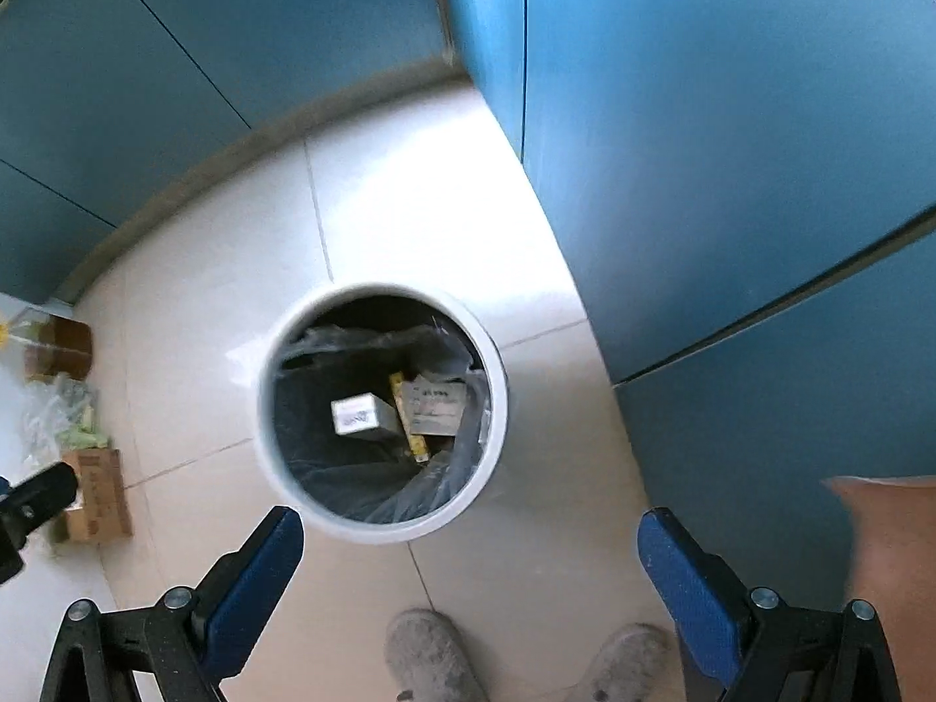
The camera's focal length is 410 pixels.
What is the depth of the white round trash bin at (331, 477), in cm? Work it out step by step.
Physical size ≈ 24.4 cm
Edge pixels: (381, 282), (381, 543)
Apparent size = 543 − 282 = 261 px
Distance from the camera = focal length × physical size ÷ apparent size = 410 × 24.4 ÷ 261 = 38.3 cm
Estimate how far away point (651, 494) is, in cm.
46.1
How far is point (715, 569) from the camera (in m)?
0.074
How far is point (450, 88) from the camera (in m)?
0.668
